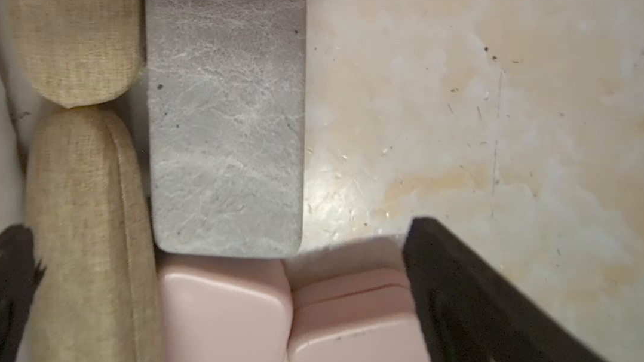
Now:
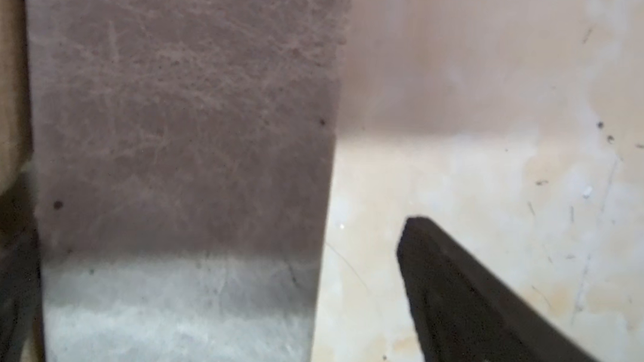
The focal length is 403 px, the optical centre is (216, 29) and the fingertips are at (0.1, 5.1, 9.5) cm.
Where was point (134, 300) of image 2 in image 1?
[201, 143]
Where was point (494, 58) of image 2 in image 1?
[410, 9]
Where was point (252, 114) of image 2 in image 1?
[259, 30]
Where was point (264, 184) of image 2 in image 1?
[268, 68]
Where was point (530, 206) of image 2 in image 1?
[449, 107]
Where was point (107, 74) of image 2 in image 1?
[185, 13]
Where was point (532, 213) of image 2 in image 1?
[451, 112]
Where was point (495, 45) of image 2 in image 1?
[409, 1]
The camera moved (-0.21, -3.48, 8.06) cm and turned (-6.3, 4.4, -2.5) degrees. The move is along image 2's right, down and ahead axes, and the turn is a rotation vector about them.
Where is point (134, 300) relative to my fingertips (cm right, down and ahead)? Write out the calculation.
Match in image 1: (201, 143)
Lens distortion: small
Without the rotation = (201, 143) rotated by (6.3, -4.4, 2.5) degrees = (167, 96)
Parallax in y = 96 - 300 = -204 px
Pixels from centre = 96 - 29 = 67 px
Depth = (focal length · move down - pixels from centre · move ahead) / parallax = (403 · (-3.48) - 67 · 8.06) / (-204) = (-1402.44 - 540.02) / (-204) = -1942.46 / (-204) = 9.5 cm
Right of the camera ≈ -1.9 cm
Down from the camera ≈ 6.0 cm
Offset = (right, down, depth) - fingertips = (-1.9, 6.0, 9.5) - (0.1, 5.1, 9.5) = (-2.0, 0.9, 0.0) cm
Between the fingers? yes
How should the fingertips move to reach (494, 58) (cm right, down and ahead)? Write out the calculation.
Match in image 1: (410, 9)
Lens distortion: small
Without the rotation = (410, 9) rotated by (6.3, -4.4, 2.5) degrees = (377, -27)
Parallax in x = 377 - 494 = -117 px
Pixels from centre = 377 - 216 = 161 px
Depth = (focal length · move right - pixels from centre · move ahead) / parallax = (403 · (-0.21) - 161 · 8.06) / (-117) = (-84.63 - 1297.66) / (-117) = -1382.29 / (-117) = 11.8 cm
Right of the camera = (x - centre x) · depth / focal length = (494 - 216) · 11.8 / 403 = 8.1 cm
Down from the camera = (y - centre y) · depth / focal length = (58 - 29) · 11.8 / 403 = 0.8 cm
Offset = (right, down, depth) - fingertips = (8.1, 0.8, 11.8) - (0.1, 5.1, 9.5) = (8.0, -4.3, 2.3) cm
Between the fingers? no
